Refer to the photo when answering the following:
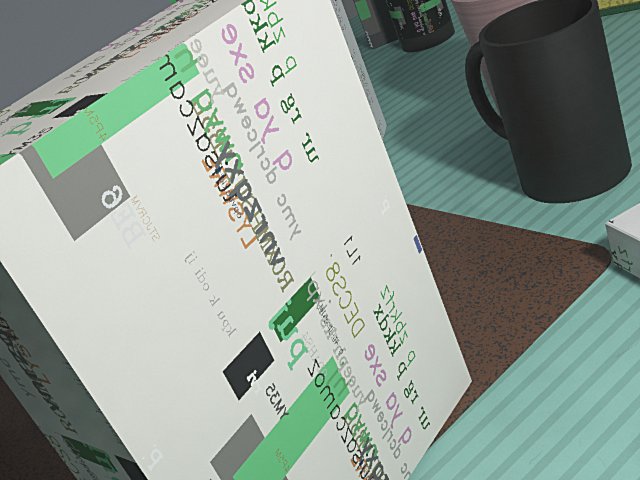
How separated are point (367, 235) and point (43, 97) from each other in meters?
0.132

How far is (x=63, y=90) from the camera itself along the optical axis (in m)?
0.258

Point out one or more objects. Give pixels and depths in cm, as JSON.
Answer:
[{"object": "mug", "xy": [553, 98], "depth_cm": 45.7}]

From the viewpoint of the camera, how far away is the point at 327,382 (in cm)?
30.9

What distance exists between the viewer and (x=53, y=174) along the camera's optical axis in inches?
8.65

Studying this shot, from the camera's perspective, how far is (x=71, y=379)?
0.233 metres

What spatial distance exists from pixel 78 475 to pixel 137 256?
9.9 cm

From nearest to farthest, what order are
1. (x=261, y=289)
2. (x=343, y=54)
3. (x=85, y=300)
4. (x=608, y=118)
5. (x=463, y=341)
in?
(x=85, y=300), (x=261, y=289), (x=343, y=54), (x=463, y=341), (x=608, y=118)

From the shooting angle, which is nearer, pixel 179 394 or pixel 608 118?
pixel 179 394

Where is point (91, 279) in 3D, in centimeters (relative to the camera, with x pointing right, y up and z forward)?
(-6.5, -1.1, 23.0)

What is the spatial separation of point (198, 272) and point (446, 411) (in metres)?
0.164

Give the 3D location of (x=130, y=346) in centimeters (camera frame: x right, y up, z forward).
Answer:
(-5.6, -3.2, 24.1)

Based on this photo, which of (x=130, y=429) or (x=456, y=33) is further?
(x=456, y=33)

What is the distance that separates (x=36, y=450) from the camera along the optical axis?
478mm

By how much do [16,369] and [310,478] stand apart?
11.4 centimetres

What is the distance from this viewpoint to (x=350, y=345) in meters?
0.319

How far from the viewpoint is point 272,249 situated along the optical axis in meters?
0.284

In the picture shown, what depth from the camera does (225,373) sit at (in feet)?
0.886
